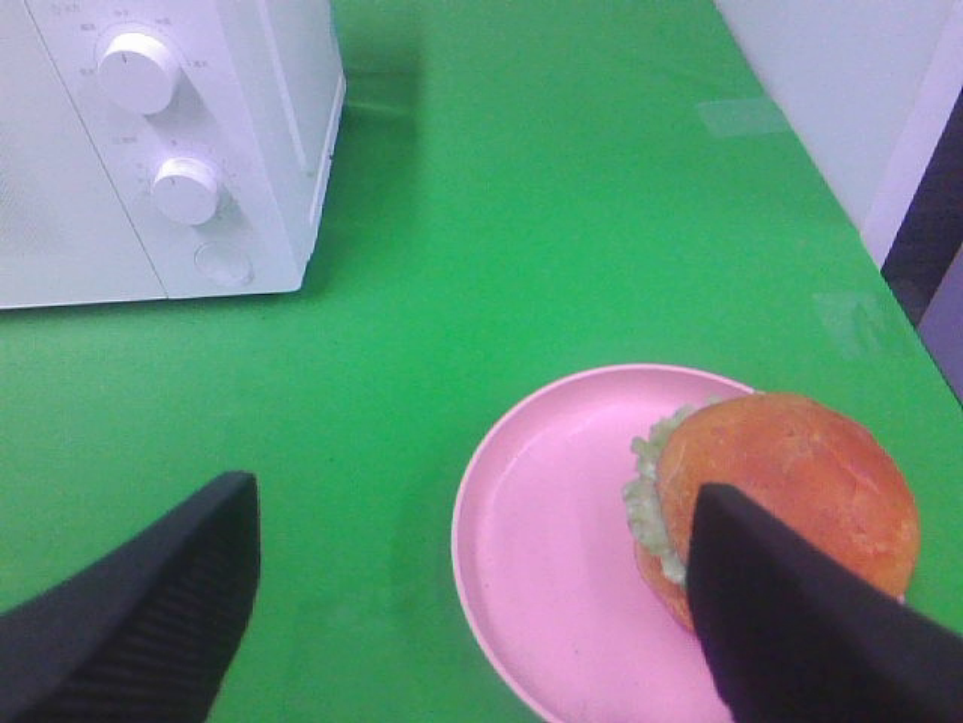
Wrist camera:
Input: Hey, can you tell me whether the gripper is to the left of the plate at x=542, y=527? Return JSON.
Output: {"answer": true}
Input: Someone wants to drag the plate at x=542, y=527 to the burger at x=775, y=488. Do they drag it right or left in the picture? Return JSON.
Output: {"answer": "right"}
